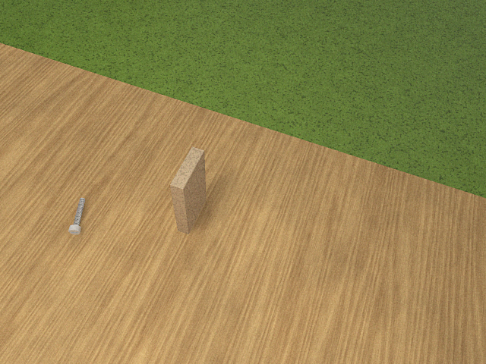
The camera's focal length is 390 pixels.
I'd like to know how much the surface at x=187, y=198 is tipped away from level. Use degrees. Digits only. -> 90
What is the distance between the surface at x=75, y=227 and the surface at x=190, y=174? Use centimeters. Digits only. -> 18.7
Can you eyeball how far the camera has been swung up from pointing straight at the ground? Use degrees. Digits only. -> 35
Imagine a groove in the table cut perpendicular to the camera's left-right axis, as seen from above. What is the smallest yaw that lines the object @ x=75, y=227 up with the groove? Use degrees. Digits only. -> 6
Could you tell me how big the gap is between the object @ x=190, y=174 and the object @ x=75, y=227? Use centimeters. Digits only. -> 13.0
